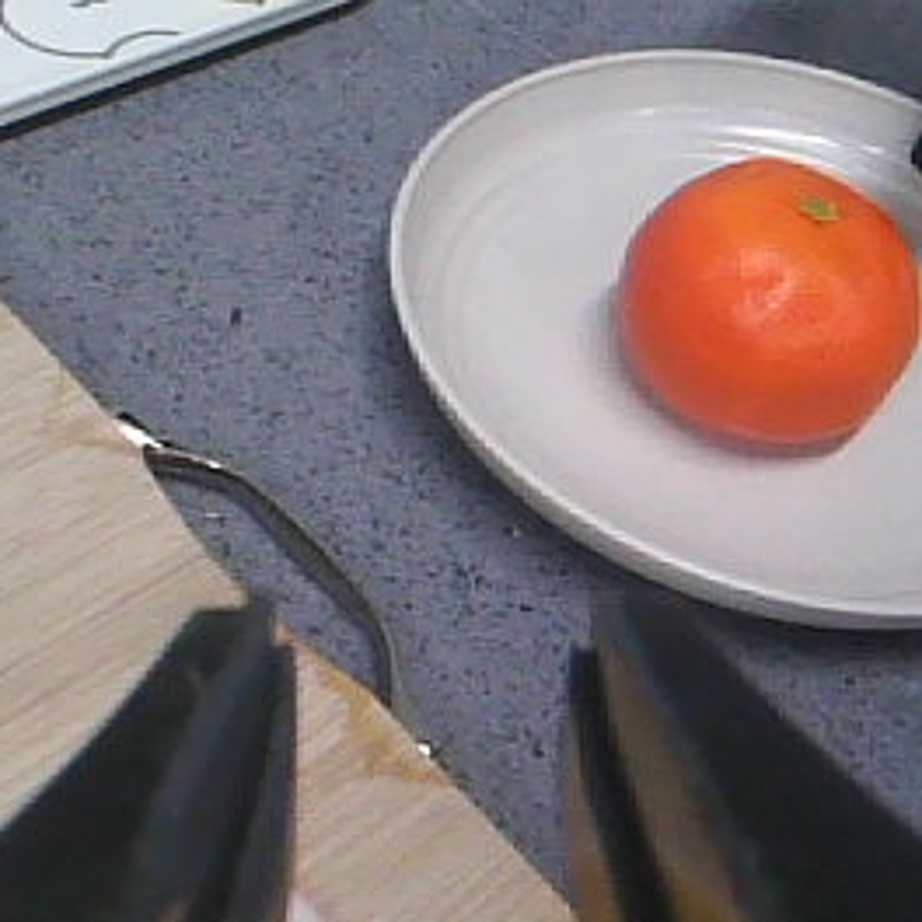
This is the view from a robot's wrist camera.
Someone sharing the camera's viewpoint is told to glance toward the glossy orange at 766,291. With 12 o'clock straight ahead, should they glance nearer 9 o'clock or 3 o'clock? 3 o'clock
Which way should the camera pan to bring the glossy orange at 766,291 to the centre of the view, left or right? right
